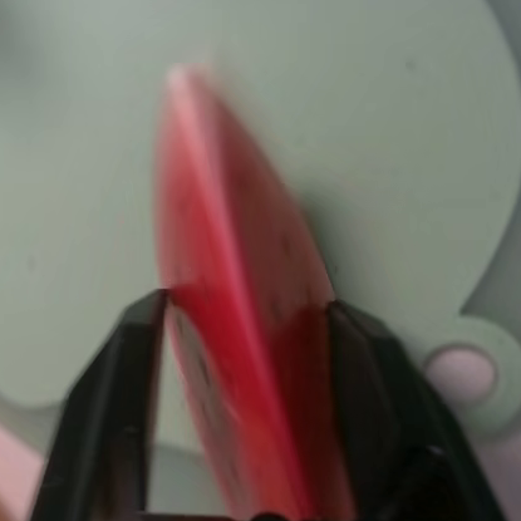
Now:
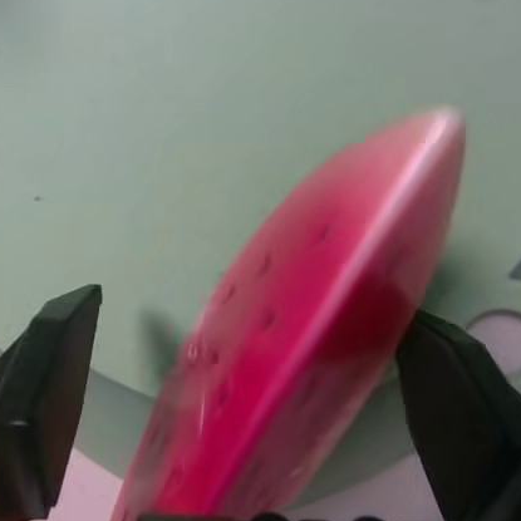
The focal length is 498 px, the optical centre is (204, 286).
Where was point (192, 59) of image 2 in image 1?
[160, 133]
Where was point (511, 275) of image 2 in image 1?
[462, 311]
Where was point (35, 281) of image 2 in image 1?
[35, 336]
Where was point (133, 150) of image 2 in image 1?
[113, 215]
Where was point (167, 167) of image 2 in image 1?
[144, 229]
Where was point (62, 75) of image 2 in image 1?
[47, 153]
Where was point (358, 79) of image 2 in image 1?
[307, 143]
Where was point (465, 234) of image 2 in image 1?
[416, 276]
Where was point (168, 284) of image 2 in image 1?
hidden
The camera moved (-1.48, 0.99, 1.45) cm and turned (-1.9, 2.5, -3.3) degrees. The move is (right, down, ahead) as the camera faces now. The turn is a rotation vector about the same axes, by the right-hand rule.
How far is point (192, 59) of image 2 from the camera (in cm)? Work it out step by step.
In image 1: (160, 133)
Lens distortion: small
Corrected for the turn = (160, 133) rotated by (1.9, -2.5, 3.3) degrees = (147, 111)
Parallax in y = 111 - 59 = 52 px
Pixels from centre = 111 - 286 = -175 px
Depth = (focal length * move down - pixels from centre * move ahead) / parallax = (498 * 0.99 - (-175) * 1.45) / 52 = (493.02 - (-253.75)) / 52 = 746.77 / 52 = 14.4 cm
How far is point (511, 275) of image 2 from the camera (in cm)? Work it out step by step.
In image 1: (462, 311)
Lens distortion: small
Corrected for the turn = (462, 311) rotated by (1.9, -2.5, 3.3) degrees = (433, 308)
Parallax in x = 433 - 511 = -78 px
Pixels from centre = 433 - 204 = 229 px
Depth = (focal length * move right - pixels from centre * move ahead) / parallax = (498 * (-1.48) - 229 * 1.45) / (-78) = (-737.04 - 332.05) / (-78) = -1069.09 / (-78) = 13.7 cm
